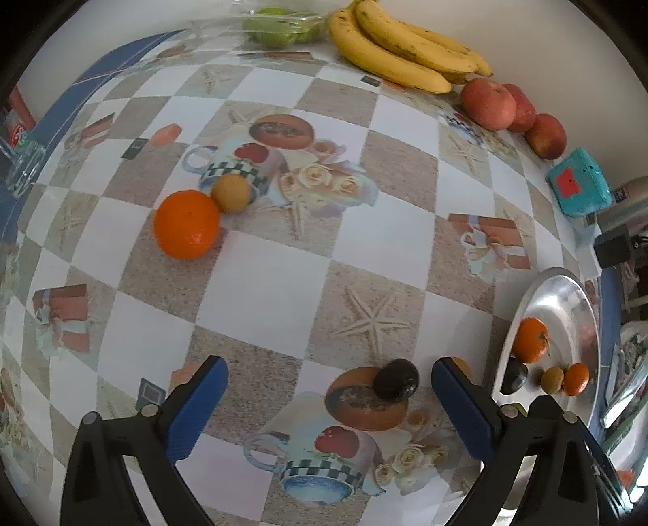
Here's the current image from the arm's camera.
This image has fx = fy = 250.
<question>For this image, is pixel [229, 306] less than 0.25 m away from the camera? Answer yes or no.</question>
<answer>yes</answer>
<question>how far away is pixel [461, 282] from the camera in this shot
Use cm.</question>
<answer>16.3</answer>
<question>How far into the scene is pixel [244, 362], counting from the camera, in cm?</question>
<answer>12.9</answer>
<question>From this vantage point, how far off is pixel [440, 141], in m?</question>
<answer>0.191</answer>
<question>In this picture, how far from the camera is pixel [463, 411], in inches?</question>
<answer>3.0</answer>
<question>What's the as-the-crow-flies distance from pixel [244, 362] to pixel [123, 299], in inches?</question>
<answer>3.7</answer>
